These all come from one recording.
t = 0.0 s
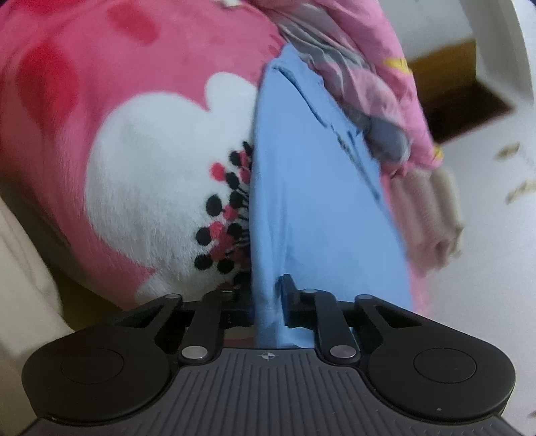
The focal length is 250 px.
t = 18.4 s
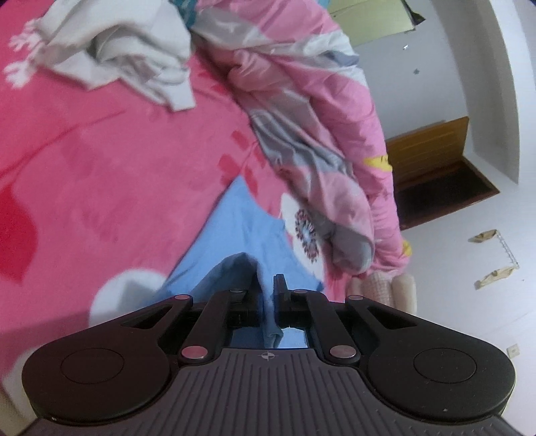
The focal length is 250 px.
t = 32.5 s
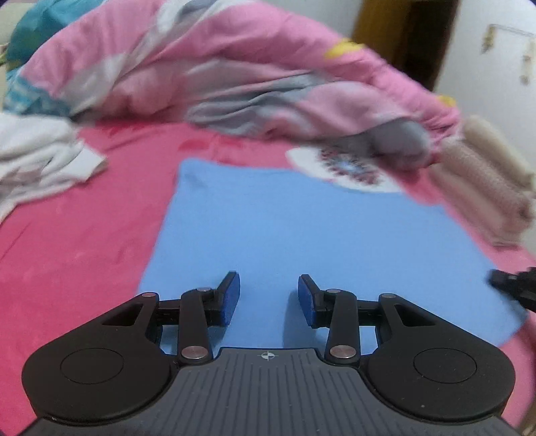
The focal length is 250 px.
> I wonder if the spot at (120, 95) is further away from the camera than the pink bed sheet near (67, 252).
Yes
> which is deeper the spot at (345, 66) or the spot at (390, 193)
The spot at (345, 66)
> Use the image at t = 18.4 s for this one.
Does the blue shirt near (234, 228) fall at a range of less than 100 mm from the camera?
No
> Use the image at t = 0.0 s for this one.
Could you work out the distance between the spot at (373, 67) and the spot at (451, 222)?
Around 472 mm
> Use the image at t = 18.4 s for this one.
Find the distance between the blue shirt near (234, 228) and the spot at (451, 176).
Around 2884 mm
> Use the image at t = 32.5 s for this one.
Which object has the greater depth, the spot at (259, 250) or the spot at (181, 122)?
The spot at (181, 122)
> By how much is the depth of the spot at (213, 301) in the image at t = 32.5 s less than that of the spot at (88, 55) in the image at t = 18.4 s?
44 mm
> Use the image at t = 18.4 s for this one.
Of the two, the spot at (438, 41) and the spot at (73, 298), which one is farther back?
The spot at (438, 41)
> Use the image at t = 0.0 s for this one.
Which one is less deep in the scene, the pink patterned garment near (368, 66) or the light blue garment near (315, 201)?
The light blue garment
